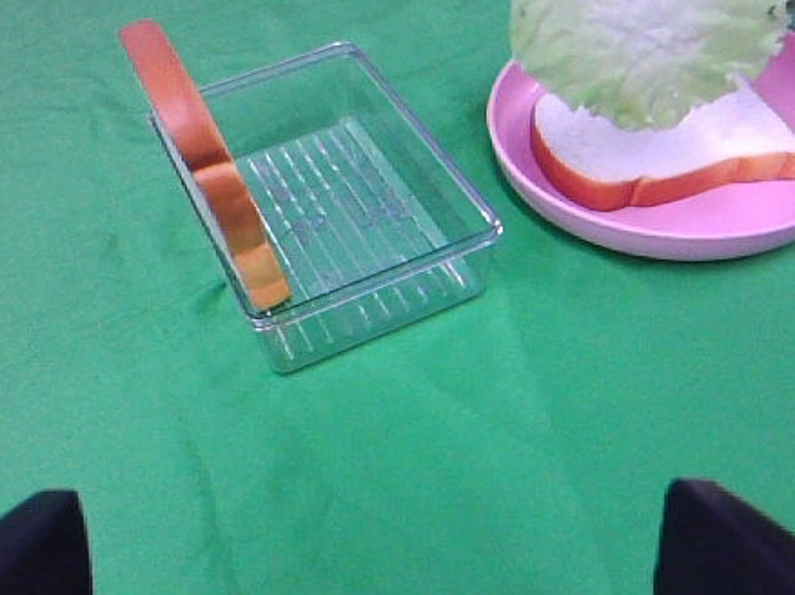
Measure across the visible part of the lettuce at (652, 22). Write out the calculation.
Actual size ≈ 12.4 cm
Opposite edges: (510, 22), (788, 22)
Size in the image = 788 - 510 = 278 px
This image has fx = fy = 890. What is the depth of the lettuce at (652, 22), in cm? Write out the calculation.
Depth = focal length · actual size / size in the image = 890 · 12.4 / 278 = 39.7 cm
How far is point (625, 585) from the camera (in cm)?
36.4
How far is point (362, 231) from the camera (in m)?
0.51
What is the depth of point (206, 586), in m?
0.38
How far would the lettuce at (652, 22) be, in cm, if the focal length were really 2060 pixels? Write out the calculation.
Depth = focal length · actual size / size in the image = 2060 · 12.4 / 278 = 91.9 cm
